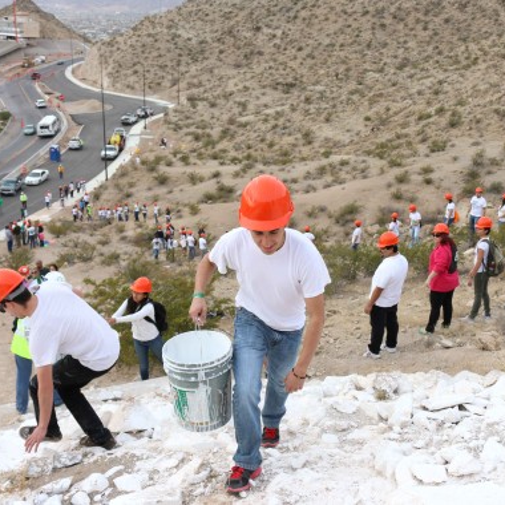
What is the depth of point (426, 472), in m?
3.230
